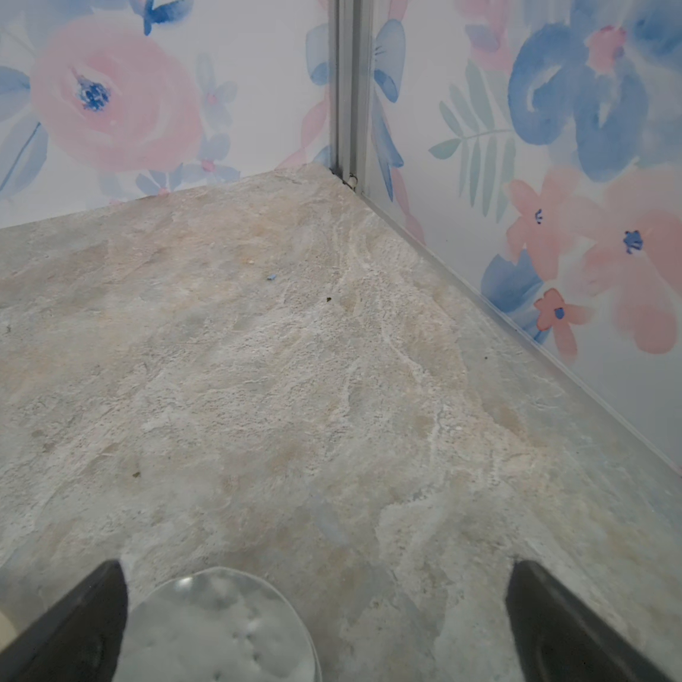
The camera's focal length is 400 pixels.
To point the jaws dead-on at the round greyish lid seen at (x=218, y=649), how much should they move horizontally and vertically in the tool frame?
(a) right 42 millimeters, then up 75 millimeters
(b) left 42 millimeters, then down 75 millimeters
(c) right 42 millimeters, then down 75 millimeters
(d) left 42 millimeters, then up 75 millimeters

(b) left 42 millimeters, then down 75 millimeters

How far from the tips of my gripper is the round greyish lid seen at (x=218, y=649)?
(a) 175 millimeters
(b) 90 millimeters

(b) 90 millimeters

